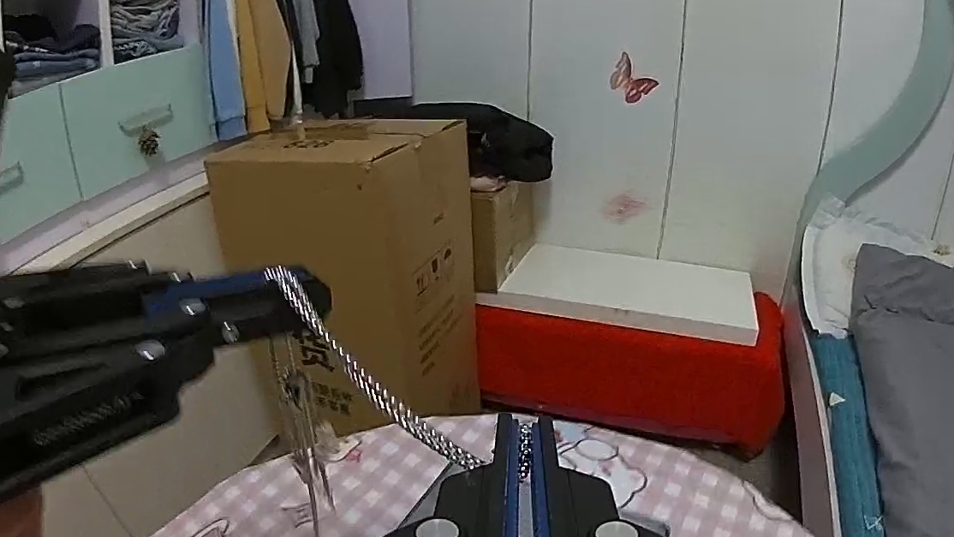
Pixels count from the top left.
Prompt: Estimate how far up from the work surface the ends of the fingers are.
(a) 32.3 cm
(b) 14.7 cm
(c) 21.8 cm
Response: (c)

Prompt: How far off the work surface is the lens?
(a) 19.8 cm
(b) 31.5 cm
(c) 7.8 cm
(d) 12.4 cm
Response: (b)

